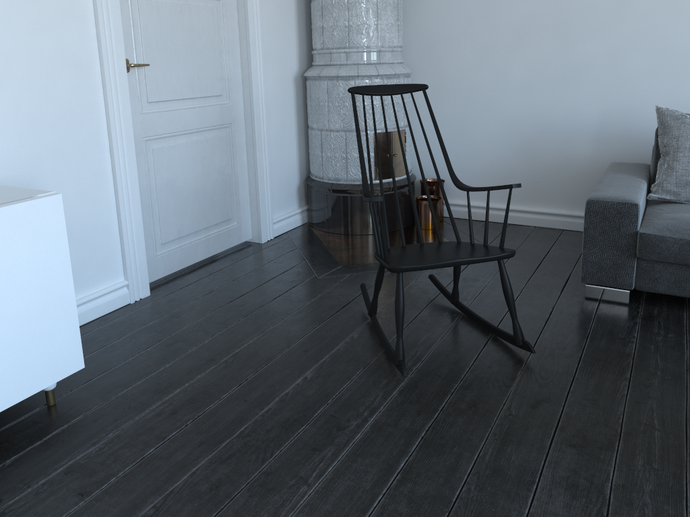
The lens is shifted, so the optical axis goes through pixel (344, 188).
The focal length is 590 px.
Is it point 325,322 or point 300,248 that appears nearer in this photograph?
point 325,322

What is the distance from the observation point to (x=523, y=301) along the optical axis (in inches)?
109

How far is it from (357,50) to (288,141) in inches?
30.0

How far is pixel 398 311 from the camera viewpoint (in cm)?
215

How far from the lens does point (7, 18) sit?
2.26m

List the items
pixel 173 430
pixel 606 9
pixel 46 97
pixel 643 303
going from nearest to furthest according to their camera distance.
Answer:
pixel 173 430 → pixel 46 97 → pixel 643 303 → pixel 606 9

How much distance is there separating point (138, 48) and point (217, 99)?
0.62 m

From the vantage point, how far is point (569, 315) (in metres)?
2.59

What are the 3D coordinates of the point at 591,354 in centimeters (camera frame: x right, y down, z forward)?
(94, 63, 225)

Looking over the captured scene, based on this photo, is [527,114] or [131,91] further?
[527,114]

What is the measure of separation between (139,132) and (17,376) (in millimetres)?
1398

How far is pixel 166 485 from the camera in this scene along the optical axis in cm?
162

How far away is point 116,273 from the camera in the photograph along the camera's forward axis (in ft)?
9.21

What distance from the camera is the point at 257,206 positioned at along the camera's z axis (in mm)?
3718

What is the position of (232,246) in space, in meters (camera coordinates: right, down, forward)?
(-0.69, 0.36, 3.62)

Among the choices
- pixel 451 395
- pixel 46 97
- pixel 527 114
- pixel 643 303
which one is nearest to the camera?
pixel 451 395

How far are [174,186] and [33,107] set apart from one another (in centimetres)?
91

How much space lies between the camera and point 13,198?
7.35 meters

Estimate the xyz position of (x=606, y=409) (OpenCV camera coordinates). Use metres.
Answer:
(0.84, 0.71, 1.90)

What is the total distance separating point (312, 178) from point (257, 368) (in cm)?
195

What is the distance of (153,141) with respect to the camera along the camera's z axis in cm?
302

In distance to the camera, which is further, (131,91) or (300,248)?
(300,248)

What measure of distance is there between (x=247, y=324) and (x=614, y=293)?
166cm
